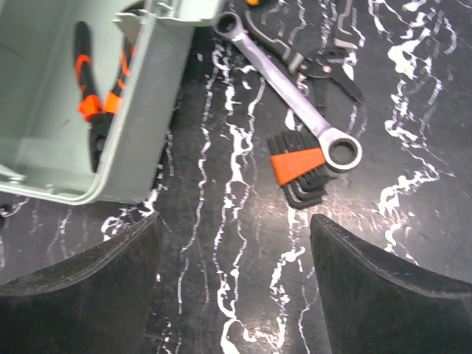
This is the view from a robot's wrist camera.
| depth at the wrench near [333, 139] | 0.313 meters |
| left or right the wrench near [333, 139] | right |
